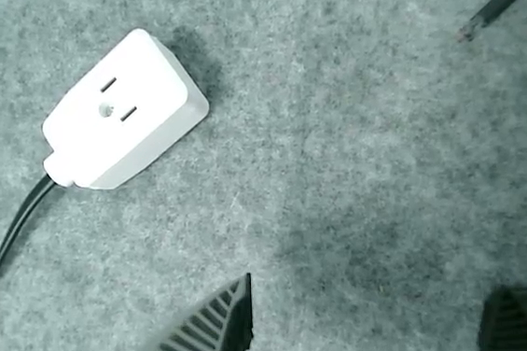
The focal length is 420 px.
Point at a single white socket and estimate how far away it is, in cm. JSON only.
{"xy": [121, 112], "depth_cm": 10.8}
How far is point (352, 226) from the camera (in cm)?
11.7
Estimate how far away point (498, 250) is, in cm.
11.2
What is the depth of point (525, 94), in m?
0.111
